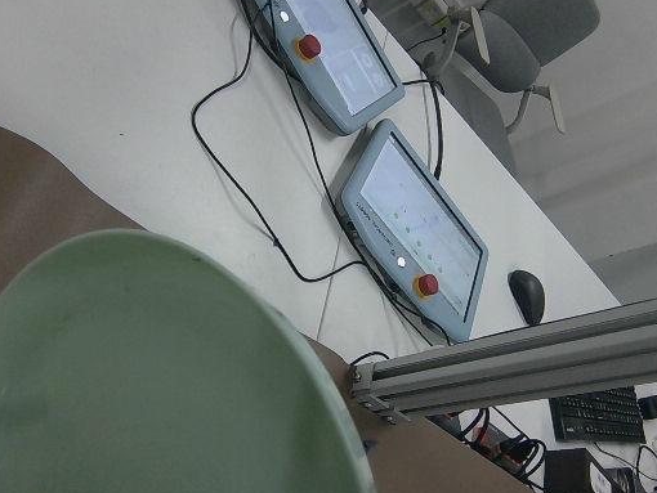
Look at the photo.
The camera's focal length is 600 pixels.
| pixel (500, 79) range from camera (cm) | 208.4 |
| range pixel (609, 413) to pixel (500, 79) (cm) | 127.0 |
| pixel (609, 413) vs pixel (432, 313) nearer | pixel (432, 313) |
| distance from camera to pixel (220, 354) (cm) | 22.9 |
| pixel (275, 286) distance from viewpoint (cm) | 66.8 |
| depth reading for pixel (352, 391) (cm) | 54.2 |
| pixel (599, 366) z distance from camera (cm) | 42.0 |
